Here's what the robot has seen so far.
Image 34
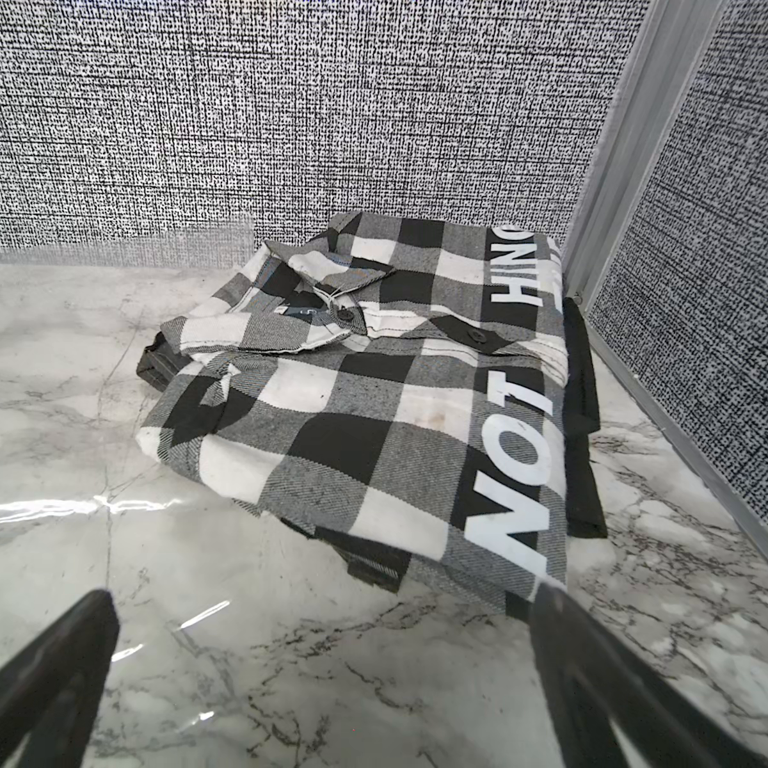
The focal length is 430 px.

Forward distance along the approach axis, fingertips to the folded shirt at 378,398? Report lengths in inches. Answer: 5.3 inches.
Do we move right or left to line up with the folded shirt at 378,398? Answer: Right.
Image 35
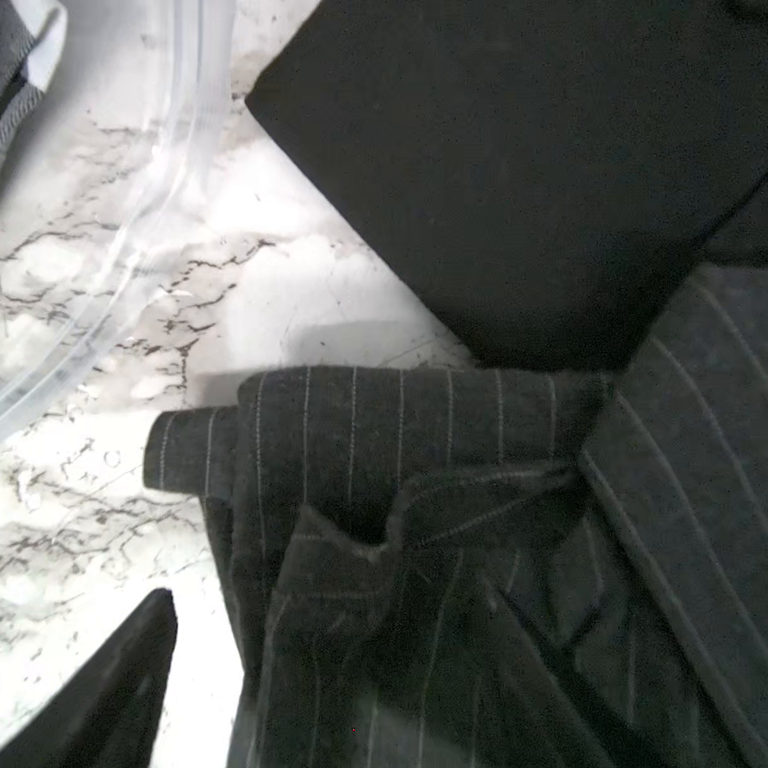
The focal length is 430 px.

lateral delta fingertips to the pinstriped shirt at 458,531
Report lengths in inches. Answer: 1.2 inches to the right.
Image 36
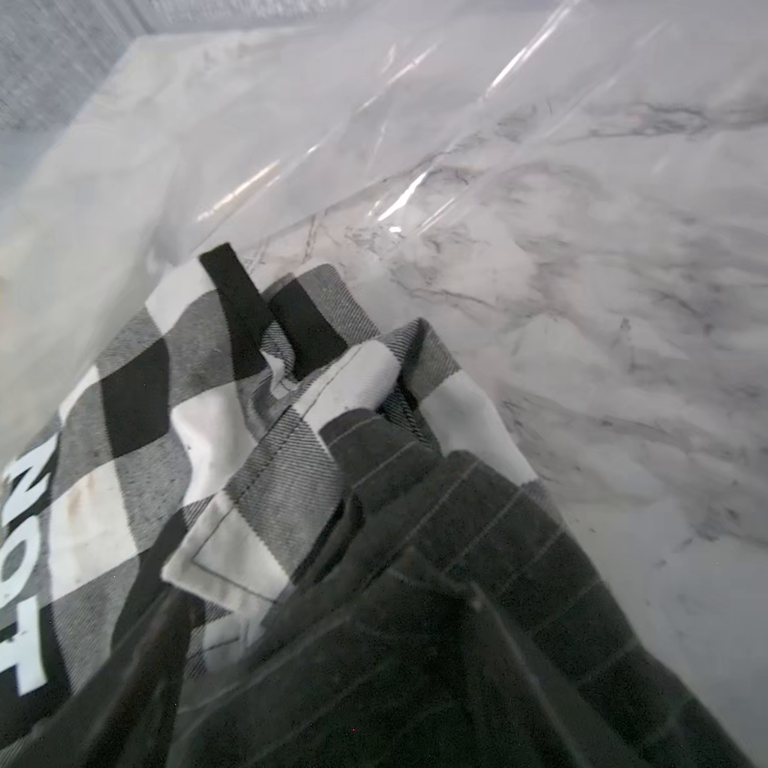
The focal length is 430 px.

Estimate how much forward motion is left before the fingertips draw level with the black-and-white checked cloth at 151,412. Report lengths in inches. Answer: 3.3 inches.
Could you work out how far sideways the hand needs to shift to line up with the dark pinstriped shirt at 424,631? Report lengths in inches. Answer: 0.8 inches to the right.
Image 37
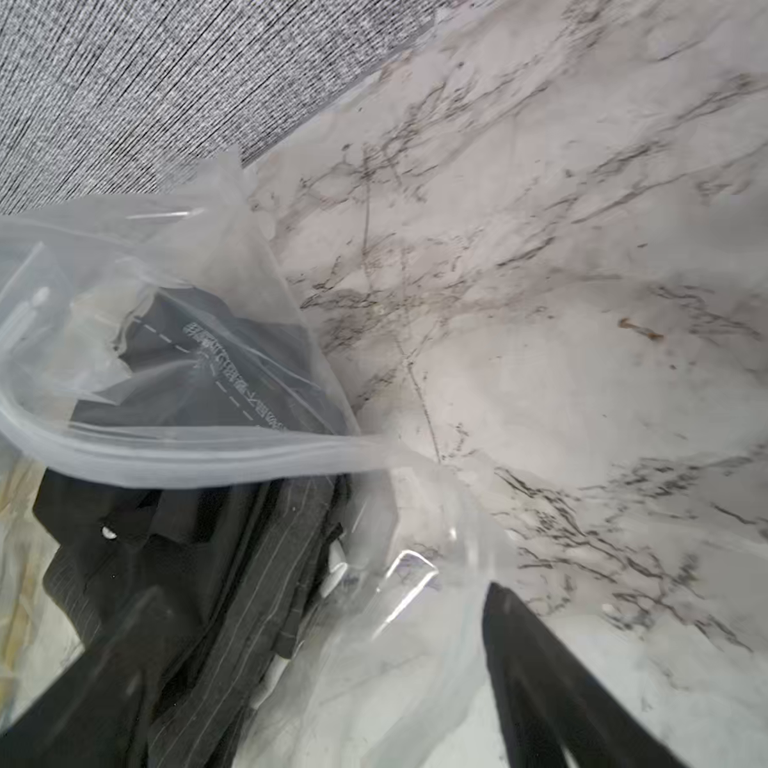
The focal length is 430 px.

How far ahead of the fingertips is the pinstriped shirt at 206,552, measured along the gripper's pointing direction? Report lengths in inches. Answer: 4.4 inches.
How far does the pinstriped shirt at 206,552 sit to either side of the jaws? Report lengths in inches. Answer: 2.7 inches to the left.
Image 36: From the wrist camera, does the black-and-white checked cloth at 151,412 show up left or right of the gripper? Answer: Left.
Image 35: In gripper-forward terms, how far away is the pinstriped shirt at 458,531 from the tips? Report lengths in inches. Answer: 0.5 inches.
